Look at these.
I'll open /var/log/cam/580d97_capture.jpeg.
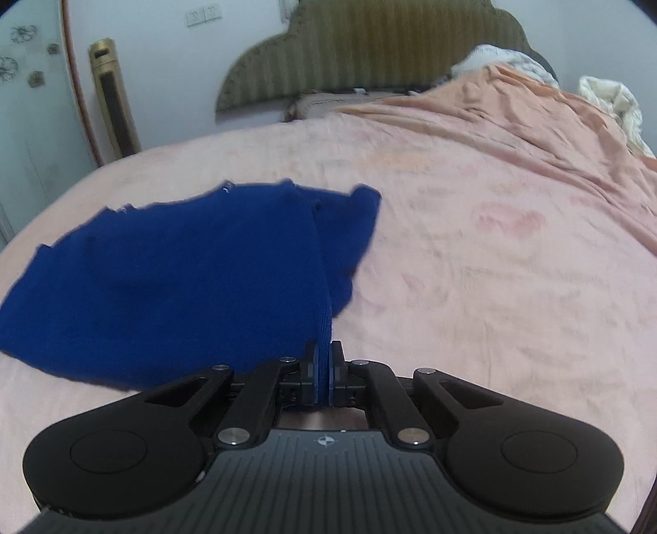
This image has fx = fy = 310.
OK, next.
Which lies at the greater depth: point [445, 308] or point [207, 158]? point [207, 158]
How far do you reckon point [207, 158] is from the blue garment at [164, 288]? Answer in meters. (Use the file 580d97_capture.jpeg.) 0.421
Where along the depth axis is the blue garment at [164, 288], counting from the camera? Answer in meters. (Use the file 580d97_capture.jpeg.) 0.195
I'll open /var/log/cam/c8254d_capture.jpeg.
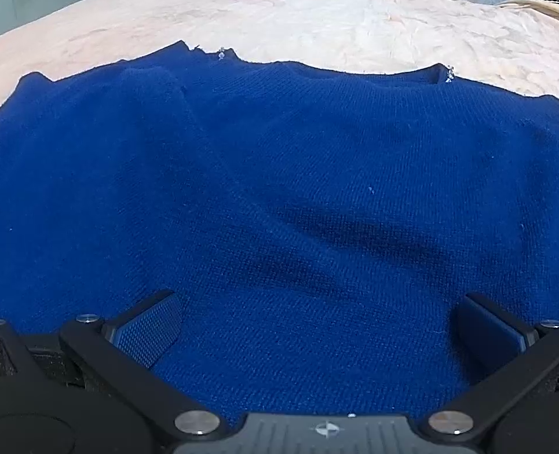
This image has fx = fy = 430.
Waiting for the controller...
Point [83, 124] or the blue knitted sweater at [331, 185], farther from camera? point [83, 124]
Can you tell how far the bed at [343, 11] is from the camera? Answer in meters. 0.482
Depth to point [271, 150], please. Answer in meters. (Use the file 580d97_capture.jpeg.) 0.502
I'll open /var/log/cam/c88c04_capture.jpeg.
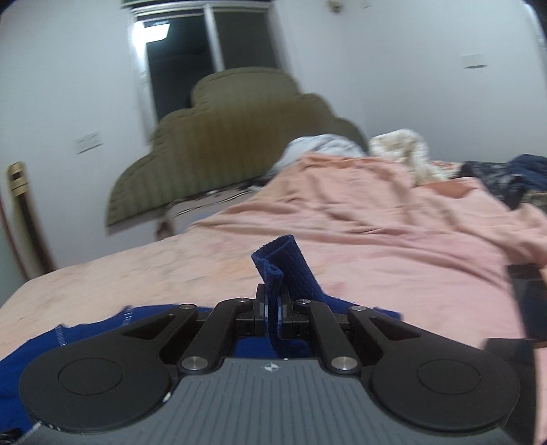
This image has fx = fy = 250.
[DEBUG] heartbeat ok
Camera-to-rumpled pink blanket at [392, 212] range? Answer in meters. 0.499
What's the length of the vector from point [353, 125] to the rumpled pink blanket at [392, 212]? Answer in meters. 1.842
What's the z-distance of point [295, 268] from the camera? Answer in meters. 0.121
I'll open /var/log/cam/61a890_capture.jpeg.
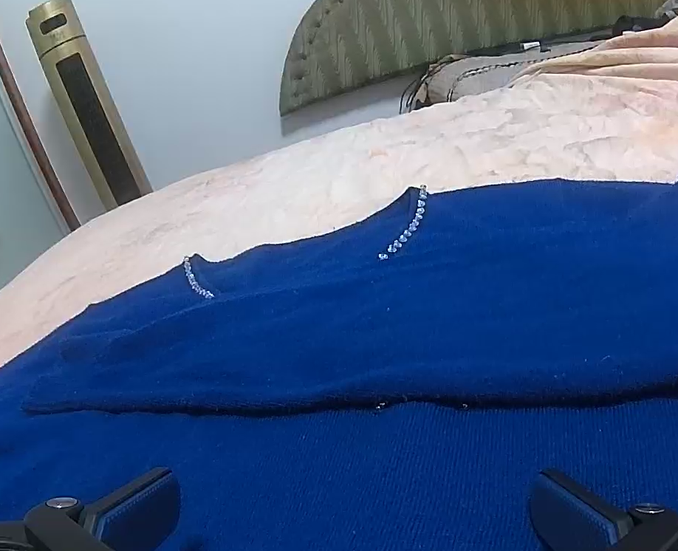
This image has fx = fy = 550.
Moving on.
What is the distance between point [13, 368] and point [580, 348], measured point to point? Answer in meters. 0.395
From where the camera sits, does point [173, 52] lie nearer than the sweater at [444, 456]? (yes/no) no
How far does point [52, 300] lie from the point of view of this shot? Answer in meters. 0.513
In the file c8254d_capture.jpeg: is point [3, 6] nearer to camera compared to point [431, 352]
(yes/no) no
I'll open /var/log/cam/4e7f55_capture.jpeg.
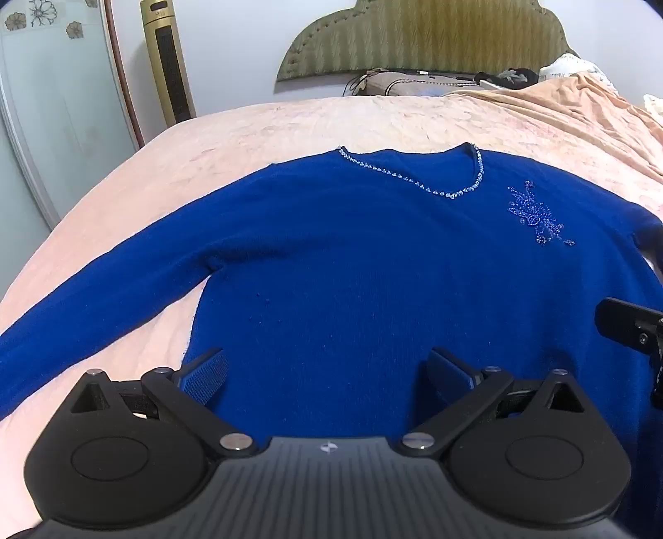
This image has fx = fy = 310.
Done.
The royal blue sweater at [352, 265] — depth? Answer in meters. 0.224
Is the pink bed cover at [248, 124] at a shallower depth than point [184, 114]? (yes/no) yes
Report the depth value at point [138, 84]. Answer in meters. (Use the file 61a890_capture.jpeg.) 1.474
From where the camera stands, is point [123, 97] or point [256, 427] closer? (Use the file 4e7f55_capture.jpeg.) point [256, 427]
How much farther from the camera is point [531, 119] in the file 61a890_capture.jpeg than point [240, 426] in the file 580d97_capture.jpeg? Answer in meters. 0.436
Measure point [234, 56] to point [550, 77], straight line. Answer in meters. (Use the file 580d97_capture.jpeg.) 1.334
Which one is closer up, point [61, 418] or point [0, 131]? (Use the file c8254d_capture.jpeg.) point [61, 418]
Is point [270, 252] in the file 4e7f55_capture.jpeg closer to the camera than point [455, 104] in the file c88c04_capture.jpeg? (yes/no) yes
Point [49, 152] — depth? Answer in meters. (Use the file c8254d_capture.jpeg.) 0.210
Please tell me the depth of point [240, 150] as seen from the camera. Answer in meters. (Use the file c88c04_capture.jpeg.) 1.625
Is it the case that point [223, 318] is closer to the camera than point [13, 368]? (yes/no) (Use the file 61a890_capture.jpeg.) yes
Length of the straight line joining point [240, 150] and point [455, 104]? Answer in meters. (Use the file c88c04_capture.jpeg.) 1.602
